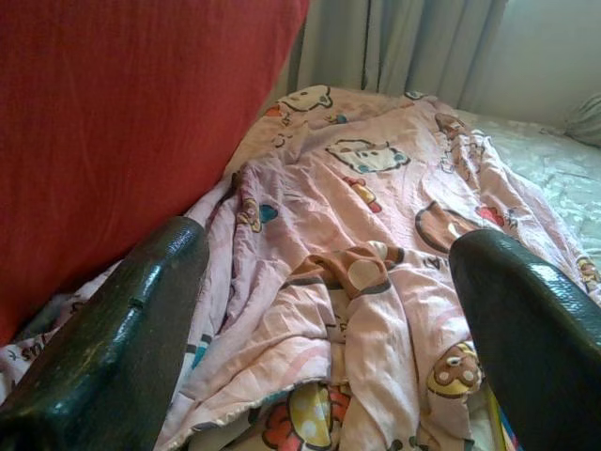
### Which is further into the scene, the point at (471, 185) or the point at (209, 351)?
point at (471, 185)

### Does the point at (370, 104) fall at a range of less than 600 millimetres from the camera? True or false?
false

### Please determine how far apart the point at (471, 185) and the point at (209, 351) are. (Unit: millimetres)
730

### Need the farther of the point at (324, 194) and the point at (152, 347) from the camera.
point at (324, 194)

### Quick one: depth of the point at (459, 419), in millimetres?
372

